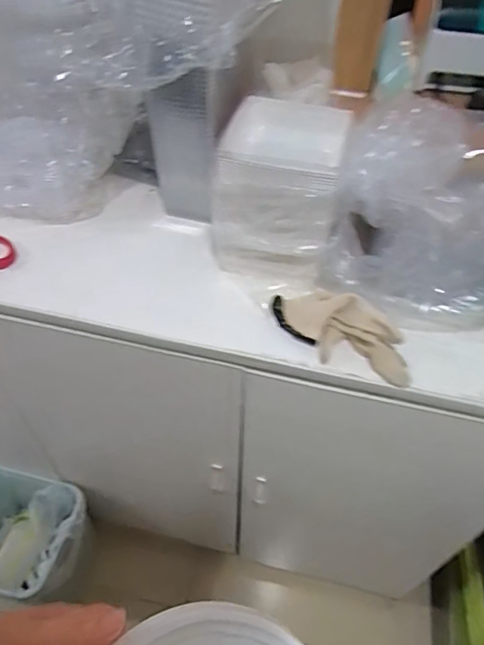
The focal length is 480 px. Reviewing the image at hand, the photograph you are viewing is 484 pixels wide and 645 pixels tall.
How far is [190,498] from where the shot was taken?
3.583 feet

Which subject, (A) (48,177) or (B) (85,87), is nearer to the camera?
(B) (85,87)

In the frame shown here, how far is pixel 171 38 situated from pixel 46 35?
0.183 meters

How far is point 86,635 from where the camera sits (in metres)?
0.306

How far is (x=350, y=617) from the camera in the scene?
1202 millimetres

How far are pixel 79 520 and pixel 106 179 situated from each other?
681 mm

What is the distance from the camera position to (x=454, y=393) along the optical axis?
51.2cm

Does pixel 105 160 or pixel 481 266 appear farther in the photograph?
pixel 105 160

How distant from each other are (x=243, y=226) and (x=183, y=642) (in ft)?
1.290

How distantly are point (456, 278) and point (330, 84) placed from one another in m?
0.344

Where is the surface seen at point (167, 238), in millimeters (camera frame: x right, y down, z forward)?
(-105, -119, 674)

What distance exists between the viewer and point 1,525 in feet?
3.740

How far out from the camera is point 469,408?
0.514 metres

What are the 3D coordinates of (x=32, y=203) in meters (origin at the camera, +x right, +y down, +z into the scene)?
(-0.295, -0.167, 0.671)

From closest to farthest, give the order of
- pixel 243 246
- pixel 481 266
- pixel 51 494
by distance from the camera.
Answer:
pixel 481 266, pixel 243 246, pixel 51 494

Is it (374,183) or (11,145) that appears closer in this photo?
(374,183)

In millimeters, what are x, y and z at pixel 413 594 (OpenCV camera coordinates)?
(424, 670, 1186)

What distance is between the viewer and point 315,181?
0.490m

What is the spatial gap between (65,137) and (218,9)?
267 millimetres

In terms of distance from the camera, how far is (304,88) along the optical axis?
615mm

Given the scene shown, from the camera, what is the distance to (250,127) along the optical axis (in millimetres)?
571

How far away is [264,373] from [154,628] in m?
0.282

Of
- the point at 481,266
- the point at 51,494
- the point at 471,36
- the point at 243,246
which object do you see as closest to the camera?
the point at 481,266
